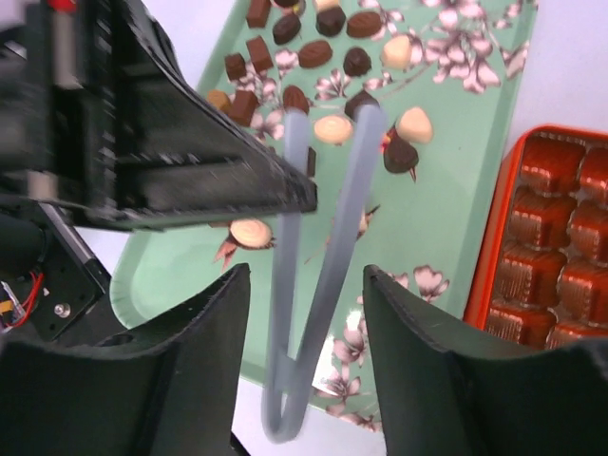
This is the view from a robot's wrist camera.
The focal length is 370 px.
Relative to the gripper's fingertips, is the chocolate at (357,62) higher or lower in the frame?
The chocolate at (357,62) is higher in the frame.
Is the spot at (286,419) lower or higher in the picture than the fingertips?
In the picture, the spot at (286,419) appears lower than the fingertips.
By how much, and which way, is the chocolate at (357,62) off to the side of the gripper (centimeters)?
5 cm right, approximately.
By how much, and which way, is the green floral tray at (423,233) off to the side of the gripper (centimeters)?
10 cm right, approximately.
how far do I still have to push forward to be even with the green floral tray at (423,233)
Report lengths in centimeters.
12 cm more.
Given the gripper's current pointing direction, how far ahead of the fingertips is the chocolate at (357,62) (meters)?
0.28 m from the fingertips.
